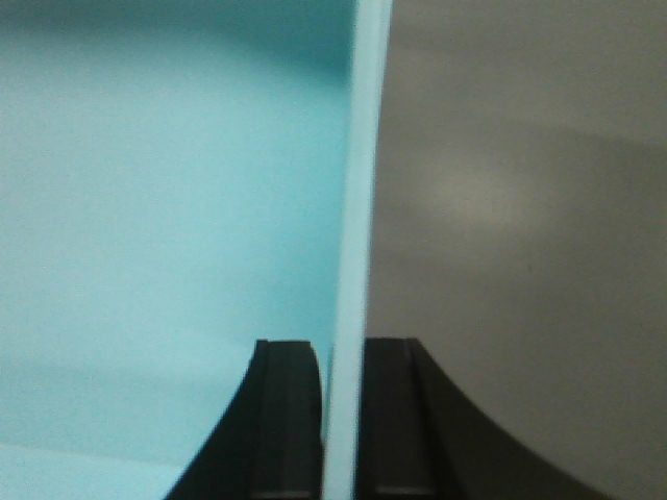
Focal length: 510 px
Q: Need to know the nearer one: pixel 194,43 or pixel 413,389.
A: pixel 413,389
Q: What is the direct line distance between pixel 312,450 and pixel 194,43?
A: around 17.5 centimetres
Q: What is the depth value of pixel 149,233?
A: around 21.7 centimetres
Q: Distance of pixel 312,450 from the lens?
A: around 8.1 centimetres
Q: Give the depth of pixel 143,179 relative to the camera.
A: around 21.4 centimetres
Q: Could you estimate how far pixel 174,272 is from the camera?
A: around 21.6 centimetres
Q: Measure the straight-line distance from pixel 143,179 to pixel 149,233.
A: around 2.3 centimetres
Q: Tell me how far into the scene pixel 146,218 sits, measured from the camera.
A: around 21.6 centimetres
